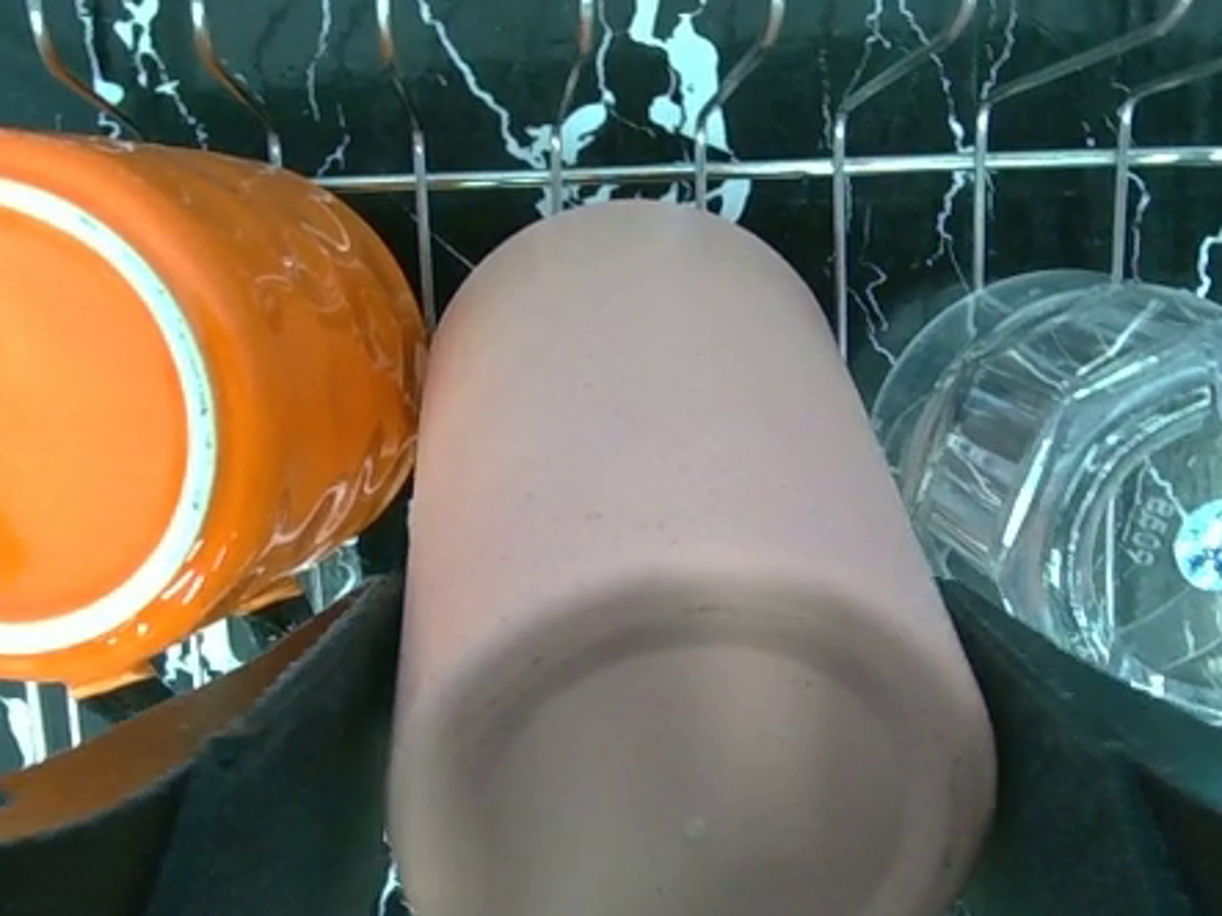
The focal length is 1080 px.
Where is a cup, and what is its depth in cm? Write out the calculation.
Pixel: (100, 379)
Edge pixels: (104, 142), (104, 688)
Apparent span = 688 − 142 = 546 px
True span ≈ 8.1 cm
Depth = focal length × true span ÷ apparent span = 1080 × 8.1 ÷ 546 = 16.0 cm
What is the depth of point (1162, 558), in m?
0.15
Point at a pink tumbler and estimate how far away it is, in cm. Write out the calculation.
Pixel: (696, 738)
Edge pixels: (407, 606), (957, 648)
Apparent span = √((957 − 407)² + (648 − 606)²) = 552 px
True span ≈ 5.7 cm
Depth = focal length × true span ÷ apparent span = 1080 × 5.7 ÷ 552 = 11.2 cm
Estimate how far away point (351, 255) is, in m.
0.20
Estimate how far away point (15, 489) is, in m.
0.16
